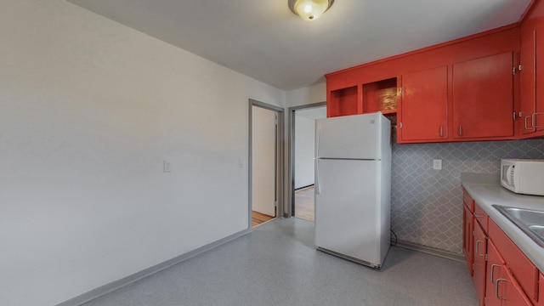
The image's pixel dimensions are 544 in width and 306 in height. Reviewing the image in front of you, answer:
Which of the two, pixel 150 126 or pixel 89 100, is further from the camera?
pixel 150 126

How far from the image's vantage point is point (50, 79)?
158 centimetres

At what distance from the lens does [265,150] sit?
409 centimetres

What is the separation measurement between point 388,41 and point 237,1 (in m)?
1.52

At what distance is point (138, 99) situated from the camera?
2059mm

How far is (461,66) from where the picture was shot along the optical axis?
2107 mm

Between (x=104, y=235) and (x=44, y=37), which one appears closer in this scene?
(x=44, y=37)

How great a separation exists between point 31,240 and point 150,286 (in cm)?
95

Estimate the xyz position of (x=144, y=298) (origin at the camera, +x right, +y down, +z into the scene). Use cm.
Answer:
(-105, 121, 179)

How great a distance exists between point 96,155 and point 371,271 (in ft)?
9.08

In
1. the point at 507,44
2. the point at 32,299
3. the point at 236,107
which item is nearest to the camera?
the point at 32,299

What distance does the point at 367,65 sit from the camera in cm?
268

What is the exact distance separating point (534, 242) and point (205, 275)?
7.50 feet

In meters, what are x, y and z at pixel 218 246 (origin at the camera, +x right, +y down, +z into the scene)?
(-0.69, 1.20, 2.76)

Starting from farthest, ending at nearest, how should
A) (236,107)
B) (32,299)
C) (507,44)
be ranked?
1. (236,107)
2. (507,44)
3. (32,299)

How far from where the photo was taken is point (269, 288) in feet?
6.31

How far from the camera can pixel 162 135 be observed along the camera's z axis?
7.32 ft

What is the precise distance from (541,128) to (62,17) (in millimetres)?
3537

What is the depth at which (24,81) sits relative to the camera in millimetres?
1481

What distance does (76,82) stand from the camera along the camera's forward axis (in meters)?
1.70

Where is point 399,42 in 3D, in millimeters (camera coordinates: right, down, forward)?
(1300, -1119, 2188)

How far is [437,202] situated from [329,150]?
139cm
